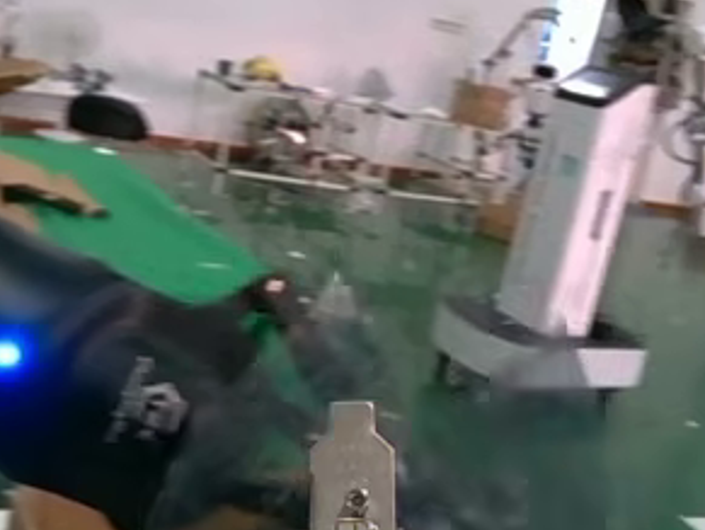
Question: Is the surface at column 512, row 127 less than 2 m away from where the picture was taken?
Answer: Nope.

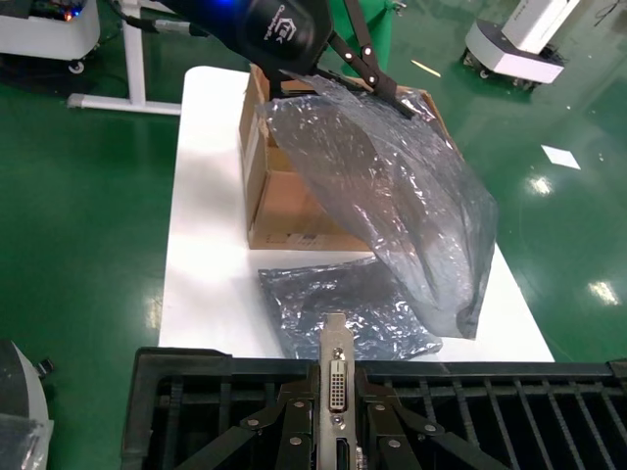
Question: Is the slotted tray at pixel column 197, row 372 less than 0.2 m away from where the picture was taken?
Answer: Nope.

